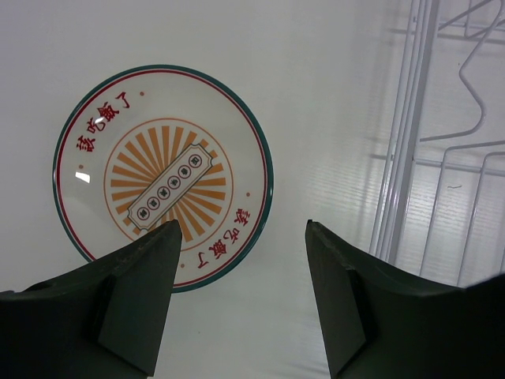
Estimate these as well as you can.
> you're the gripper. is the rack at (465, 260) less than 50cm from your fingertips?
yep
